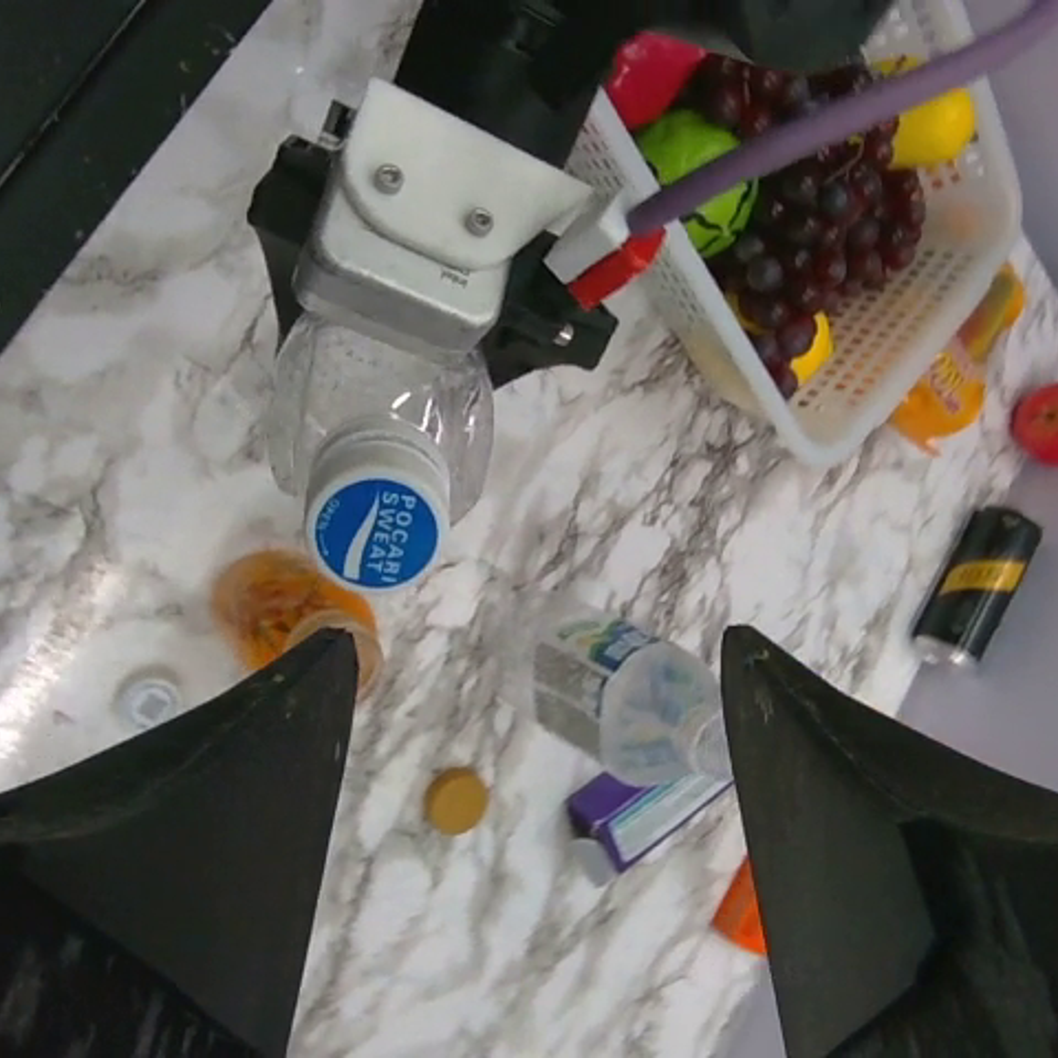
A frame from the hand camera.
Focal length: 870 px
Q1. Moving the orange cap near (452, 799) and the blue cap near (380, 532) only sideways so that one eclipses the other as seen from the camera, which gets eclipsed, the orange cap near (452, 799) or the blue cap near (380, 532)?
A1. The orange cap

Q2. First claim: the short orange bottle near (289, 616) is closer to the camera than the blue cap near (380, 532). Second claim: the blue cap near (380, 532) is closer to the camera than the short orange bottle near (289, 616). Which should be accepted, the first claim or the second claim?
A2. The second claim

Q3. Is the whitish cap near (146, 702)'s pixel column index in the image higher than the orange cap near (452, 799)'s?
A3. No

Q4. If the two objects switched spots, which would shift right in the camera's view, the whitish cap near (146, 702) or the orange cap near (452, 799)?
A4. The whitish cap

Q5. Scanning the photo from top to bottom, do you reach the blue cap near (380, 532) before the whitish cap near (146, 702)?
A5. Yes

